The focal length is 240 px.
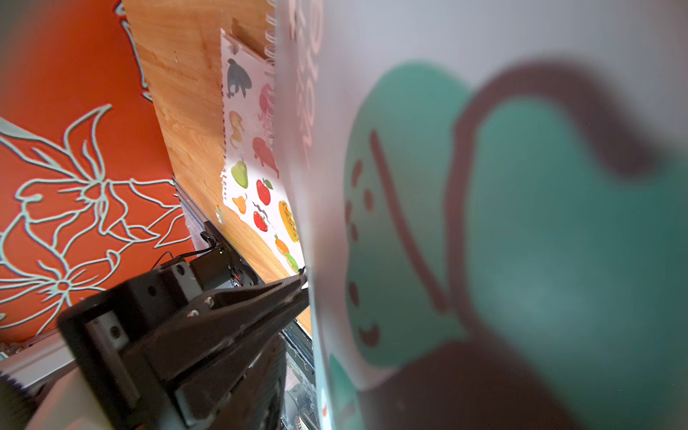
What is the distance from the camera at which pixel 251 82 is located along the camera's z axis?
0.20 meters

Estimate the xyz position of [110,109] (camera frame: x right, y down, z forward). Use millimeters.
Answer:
(-462, -192, 489)

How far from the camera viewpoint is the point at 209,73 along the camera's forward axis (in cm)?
27.2

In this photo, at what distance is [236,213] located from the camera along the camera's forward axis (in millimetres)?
359

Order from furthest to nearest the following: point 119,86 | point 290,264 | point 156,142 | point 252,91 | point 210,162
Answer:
1. point 156,142
2. point 119,86
3. point 210,162
4. point 290,264
5. point 252,91

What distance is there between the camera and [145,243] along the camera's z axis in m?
0.64

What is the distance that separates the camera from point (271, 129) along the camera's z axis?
20.9cm

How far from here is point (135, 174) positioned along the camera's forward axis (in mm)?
561

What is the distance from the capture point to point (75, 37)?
1.392 ft

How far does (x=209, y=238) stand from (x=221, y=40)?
1.189ft

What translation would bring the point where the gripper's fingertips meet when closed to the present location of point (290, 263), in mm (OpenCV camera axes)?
(-55, 6, 181)

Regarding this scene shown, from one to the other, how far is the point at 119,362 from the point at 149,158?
601 mm

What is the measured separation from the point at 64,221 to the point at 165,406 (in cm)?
64.5

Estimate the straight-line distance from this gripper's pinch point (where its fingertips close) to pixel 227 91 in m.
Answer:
0.24

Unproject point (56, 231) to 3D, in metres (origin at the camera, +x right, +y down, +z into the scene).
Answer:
(-0.590, 0.041, 0.504)

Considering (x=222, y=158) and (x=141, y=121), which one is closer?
(x=222, y=158)

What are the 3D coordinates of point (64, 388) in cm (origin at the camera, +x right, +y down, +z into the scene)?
(-11.9, 7.3, 10.5)

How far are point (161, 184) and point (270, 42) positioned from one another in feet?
1.92

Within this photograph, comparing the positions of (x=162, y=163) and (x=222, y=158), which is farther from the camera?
(x=162, y=163)

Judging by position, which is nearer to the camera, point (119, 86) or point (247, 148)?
point (247, 148)

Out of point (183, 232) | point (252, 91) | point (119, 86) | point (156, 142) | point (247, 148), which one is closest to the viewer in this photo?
point (252, 91)

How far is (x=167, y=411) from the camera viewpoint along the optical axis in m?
0.11

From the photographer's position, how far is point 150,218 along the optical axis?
62.3 cm

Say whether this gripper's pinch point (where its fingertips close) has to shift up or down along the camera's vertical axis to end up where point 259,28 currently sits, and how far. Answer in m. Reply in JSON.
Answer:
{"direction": "up", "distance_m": 0.179}

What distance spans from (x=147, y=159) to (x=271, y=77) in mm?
549

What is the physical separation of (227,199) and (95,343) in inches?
9.08
